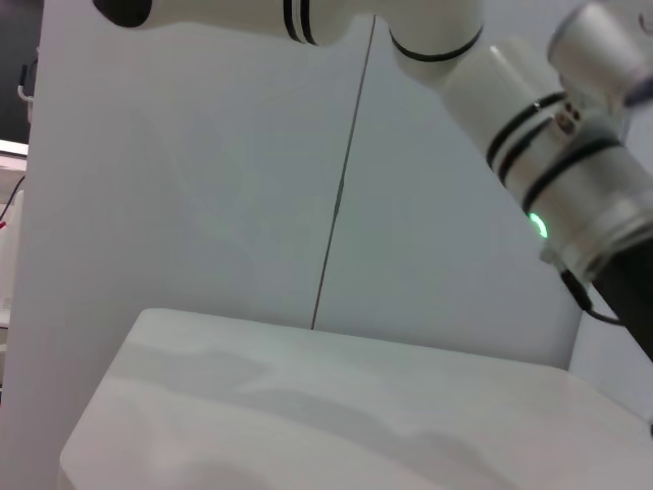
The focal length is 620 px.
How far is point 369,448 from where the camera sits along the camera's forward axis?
0.518 meters

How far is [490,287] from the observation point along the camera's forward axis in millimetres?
877

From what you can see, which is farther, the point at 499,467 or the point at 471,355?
the point at 471,355

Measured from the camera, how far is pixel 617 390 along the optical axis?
79.6 centimetres

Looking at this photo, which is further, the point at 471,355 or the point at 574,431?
the point at 471,355

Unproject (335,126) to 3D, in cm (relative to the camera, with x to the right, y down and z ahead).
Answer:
(0.2, -15.4, 79.1)

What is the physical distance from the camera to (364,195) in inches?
32.27

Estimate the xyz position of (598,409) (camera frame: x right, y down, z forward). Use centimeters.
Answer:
(32.2, 19.9, 75.9)

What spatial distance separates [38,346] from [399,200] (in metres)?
0.514

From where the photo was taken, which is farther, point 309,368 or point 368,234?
point 368,234

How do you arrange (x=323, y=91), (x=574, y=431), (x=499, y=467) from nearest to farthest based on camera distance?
1. (x=499, y=467)
2. (x=574, y=431)
3. (x=323, y=91)

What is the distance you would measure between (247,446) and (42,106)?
0.511 meters

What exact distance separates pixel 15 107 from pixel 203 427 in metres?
4.658

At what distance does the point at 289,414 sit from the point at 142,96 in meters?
0.437

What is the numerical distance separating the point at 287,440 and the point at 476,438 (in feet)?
0.653

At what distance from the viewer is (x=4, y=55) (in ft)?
14.230

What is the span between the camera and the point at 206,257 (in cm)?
81.5

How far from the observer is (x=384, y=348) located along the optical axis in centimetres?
83.4

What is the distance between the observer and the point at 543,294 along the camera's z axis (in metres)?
0.890

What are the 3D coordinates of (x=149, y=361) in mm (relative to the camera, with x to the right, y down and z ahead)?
(-181, 113, 610)

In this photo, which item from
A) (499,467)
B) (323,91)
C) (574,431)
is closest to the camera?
(499,467)

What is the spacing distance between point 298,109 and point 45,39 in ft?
1.009

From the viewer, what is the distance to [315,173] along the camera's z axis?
2.637 ft
